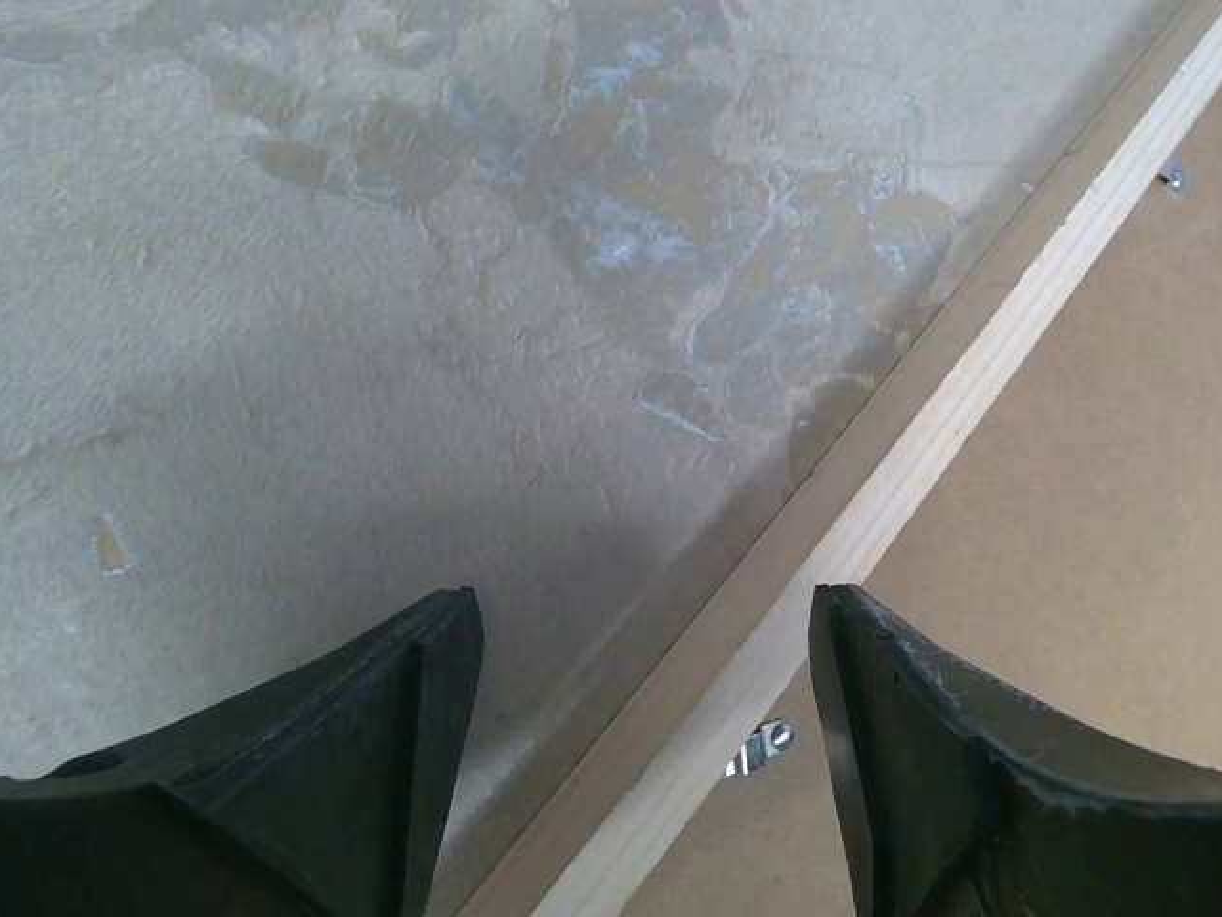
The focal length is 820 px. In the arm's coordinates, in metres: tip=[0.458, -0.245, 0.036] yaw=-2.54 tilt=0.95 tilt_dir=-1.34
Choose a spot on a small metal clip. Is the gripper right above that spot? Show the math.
Small metal clip: at (770, 740)
Going straight down, the gripper lands at: (608, 592)
Offset right in the picture ≈ 0.036 m
Offset up in the picture ≈ -0.034 m
Picture right, in the arm's axes = (cos(yaw), sin(yaw)) = (cos(-2.54), sin(-2.54)) = (-0.824, -0.566)
Picture up, in the arm's axes = (-sin(yaw), cos(yaw)) = (0.566, -0.824)
Move = offset right × picture right + offset up × picture up = 0.036 × (-0.824, -0.566) + (-0.034) × (0.566, -0.824) = (-0.049, 0.008) m
Goal = tip + move = (0.458, -0.245) + (-0.049, 0.008) = (0.409, -0.237) m
Distance to move = √((-0.049)² + 0.008²) = 0.050 m
Lined up (within 0.02 m)? 0.050 ≥ 0.02, so no
